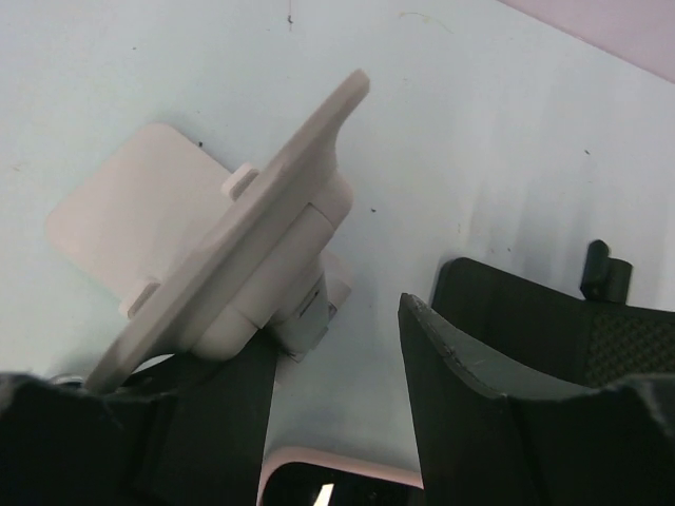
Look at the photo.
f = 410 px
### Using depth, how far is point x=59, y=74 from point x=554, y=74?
24.4 cm

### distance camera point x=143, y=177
17.0 cm

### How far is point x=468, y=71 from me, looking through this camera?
21.4 cm

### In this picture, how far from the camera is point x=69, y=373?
15.2 cm

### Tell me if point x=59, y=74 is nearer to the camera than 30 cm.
Yes

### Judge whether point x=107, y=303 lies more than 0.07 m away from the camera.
Yes

